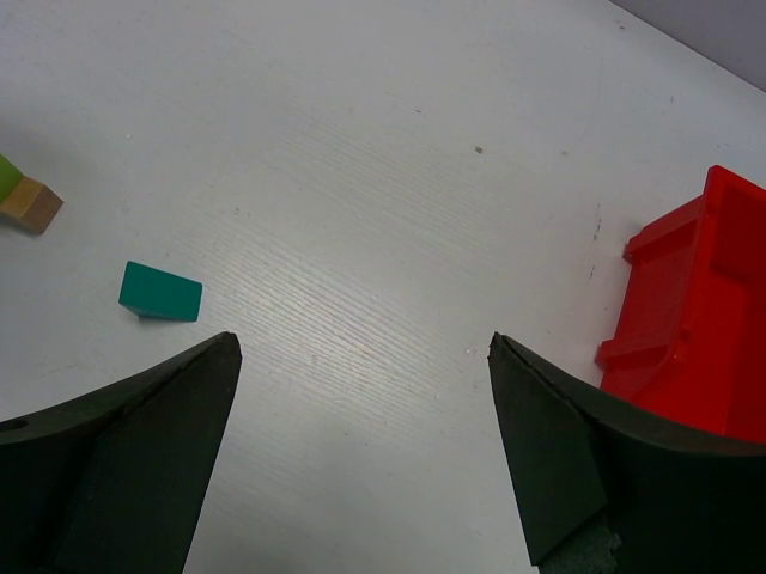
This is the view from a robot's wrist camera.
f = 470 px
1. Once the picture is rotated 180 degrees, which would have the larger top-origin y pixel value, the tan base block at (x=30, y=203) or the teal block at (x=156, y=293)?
the tan base block
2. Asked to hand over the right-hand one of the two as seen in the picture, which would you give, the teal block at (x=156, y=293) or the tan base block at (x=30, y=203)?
the teal block
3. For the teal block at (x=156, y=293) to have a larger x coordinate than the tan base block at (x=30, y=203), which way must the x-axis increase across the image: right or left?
right
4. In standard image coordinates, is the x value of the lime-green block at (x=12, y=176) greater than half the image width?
no
